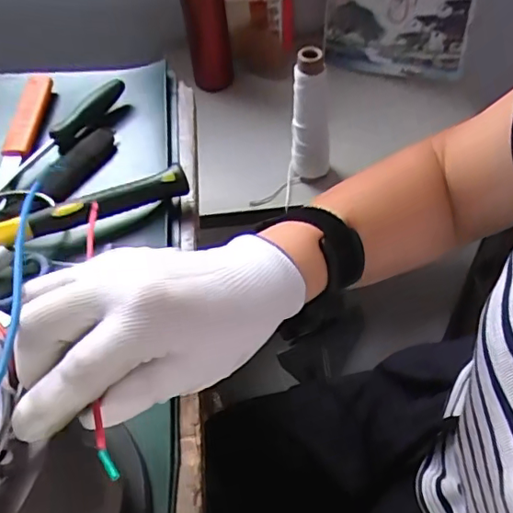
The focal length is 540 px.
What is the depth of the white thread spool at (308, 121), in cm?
69.1
